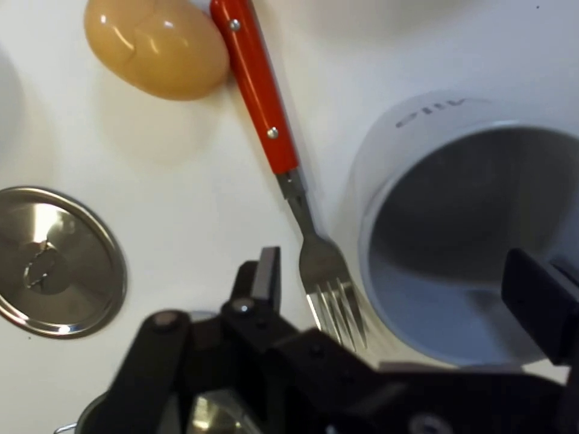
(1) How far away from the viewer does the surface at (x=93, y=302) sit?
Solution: About 27.5 cm.
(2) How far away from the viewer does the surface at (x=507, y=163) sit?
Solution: About 20.4 cm.
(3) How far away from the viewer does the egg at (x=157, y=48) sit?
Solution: About 18.4 cm.
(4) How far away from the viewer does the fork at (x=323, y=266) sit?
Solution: About 24.5 cm.
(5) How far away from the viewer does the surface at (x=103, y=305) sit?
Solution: About 27.5 cm.
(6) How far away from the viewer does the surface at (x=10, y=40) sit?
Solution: About 23.1 cm.
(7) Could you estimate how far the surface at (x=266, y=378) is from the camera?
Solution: Roughly 10.4 cm from the viewpoint.
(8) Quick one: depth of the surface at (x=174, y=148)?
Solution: The depth is 23.7 cm.
